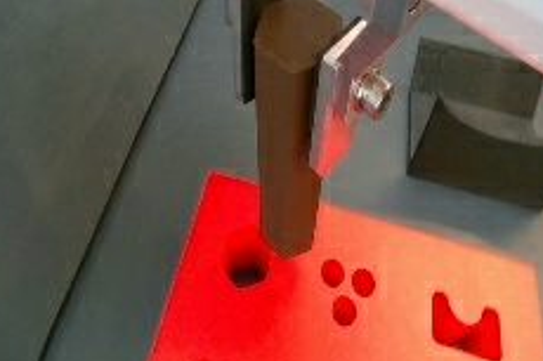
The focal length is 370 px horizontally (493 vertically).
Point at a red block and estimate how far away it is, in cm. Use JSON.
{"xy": [426, 355], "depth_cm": 21.7}
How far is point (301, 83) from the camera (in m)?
0.121
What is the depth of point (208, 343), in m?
0.218
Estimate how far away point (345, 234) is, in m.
0.251
